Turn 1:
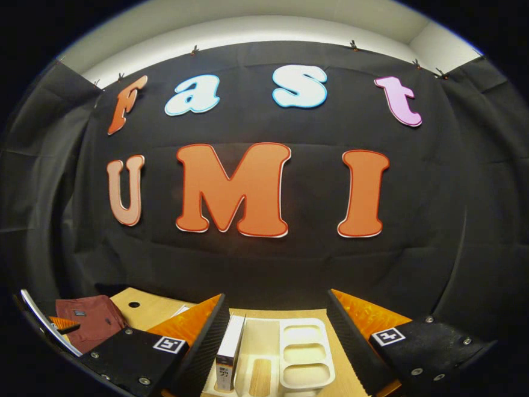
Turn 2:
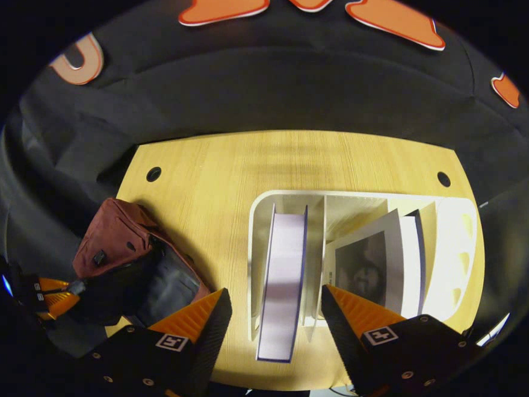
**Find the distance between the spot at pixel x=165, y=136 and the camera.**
Approx. 513 millimeters.

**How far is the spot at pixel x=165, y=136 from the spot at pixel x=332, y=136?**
Approx. 488 millimeters.

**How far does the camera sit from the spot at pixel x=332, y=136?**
Approx. 478 millimeters.

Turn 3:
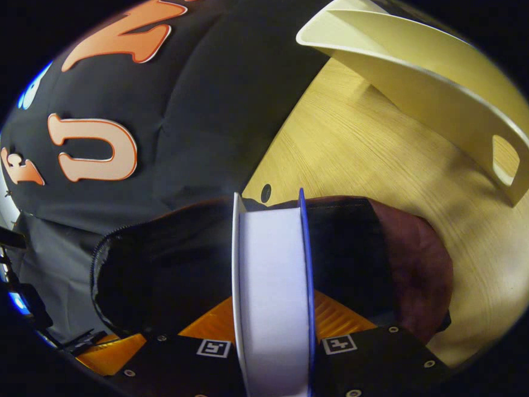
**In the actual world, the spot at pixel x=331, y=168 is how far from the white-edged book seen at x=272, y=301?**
Approx. 297 millimeters.

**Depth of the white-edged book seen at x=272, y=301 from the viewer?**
Approx. 95 millimeters.

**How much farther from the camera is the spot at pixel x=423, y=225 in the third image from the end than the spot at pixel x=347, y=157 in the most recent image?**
217 millimeters.

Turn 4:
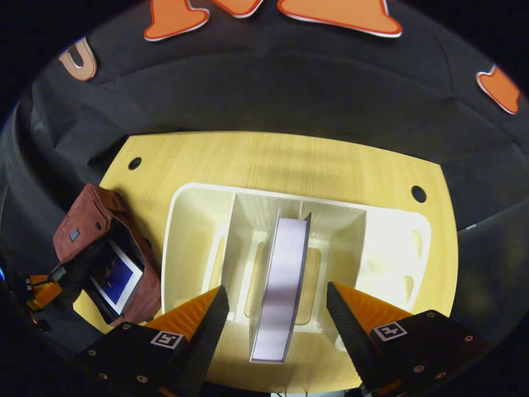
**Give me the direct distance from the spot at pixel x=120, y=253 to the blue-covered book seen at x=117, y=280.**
Approx. 78 millimeters.

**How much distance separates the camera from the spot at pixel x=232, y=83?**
Approx. 309 millimeters.

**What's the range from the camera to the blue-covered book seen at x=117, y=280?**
Approx. 320 millimeters.

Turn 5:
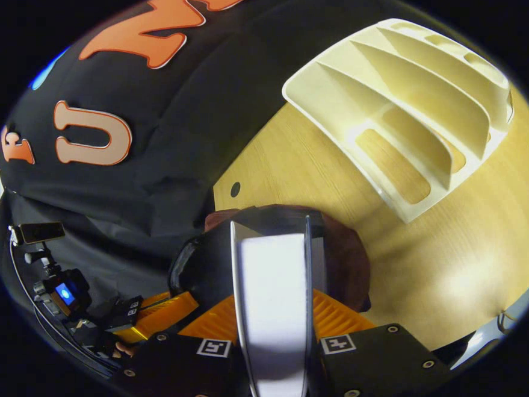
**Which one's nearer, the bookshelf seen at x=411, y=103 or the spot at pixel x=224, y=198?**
The bookshelf seen at x=411, y=103.

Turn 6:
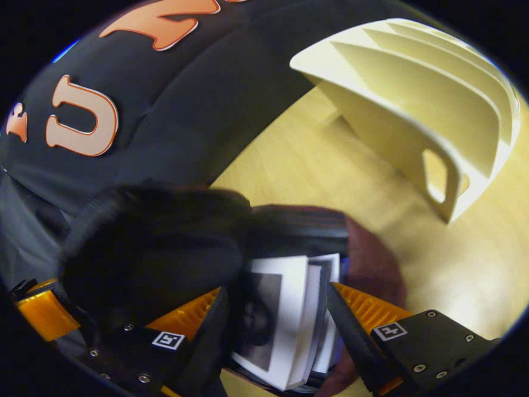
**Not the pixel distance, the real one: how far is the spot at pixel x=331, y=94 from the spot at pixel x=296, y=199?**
Approx. 206 millimeters.

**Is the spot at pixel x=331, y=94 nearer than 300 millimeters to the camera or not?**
Yes.

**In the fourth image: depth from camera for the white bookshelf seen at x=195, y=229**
Approx. 314 millimeters.

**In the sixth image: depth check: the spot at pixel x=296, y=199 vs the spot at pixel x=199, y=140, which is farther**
The spot at pixel x=199, y=140.

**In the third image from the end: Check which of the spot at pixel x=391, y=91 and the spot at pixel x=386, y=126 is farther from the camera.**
The spot at pixel x=386, y=126.

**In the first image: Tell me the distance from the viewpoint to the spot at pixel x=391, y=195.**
Approx. 527 millimeters.

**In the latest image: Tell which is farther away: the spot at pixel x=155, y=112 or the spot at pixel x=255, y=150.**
The spot at pixel x=255, y=150.

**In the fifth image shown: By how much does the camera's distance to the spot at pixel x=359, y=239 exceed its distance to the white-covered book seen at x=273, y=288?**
Approx. 185 millimeters.

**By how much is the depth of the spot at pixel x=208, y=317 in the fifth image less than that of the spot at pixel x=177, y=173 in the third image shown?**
429 millimeters.

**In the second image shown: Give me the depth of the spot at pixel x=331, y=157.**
Approx. 454 millimeters.

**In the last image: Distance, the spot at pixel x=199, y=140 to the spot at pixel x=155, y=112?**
Approx. 159 millimeters.

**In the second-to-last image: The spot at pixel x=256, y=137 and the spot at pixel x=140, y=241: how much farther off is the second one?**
Approx. 143 millimeters.

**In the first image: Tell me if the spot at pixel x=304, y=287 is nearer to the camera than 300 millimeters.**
No.

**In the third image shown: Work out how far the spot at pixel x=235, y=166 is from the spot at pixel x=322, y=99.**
Approx. 336 millimeters.

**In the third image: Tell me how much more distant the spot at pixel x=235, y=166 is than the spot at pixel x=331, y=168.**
Approx. 249 millimeters.

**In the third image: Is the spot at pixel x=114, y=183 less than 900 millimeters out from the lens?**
Yes.

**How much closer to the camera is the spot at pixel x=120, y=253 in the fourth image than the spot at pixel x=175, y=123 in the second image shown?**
110 millimeters.

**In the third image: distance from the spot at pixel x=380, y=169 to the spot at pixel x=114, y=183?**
Approx. 678 millimeters.

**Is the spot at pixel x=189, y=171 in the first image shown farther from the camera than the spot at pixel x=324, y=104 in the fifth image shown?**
Yes.

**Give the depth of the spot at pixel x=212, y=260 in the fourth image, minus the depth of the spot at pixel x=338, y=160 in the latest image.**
63 millimeters.

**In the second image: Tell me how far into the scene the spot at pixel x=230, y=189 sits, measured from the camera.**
Approx. 459 millimeters.

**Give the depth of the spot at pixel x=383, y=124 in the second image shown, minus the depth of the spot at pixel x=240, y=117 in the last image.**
-109 millimeters.

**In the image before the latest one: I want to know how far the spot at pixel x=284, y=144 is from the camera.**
Approx. 506 millimeters.

